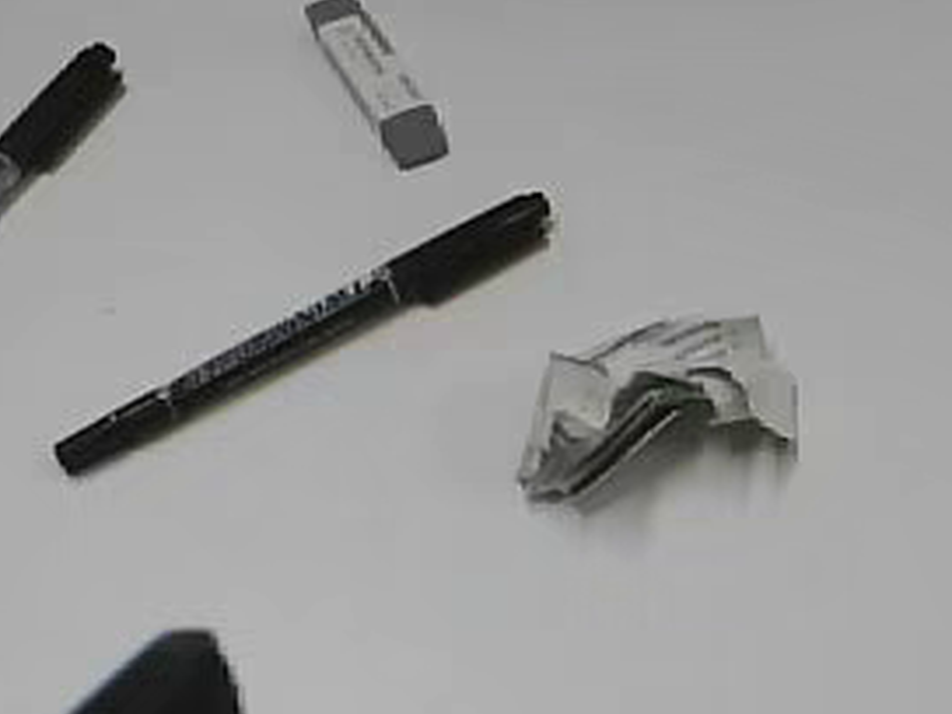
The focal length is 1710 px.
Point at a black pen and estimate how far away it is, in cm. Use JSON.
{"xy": [477, 250], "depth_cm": 44.4}
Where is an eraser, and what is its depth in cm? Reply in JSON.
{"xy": [362, 50], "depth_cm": 48.7}
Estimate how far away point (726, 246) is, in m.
0.459
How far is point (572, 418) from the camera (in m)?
0.397
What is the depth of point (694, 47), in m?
0.508
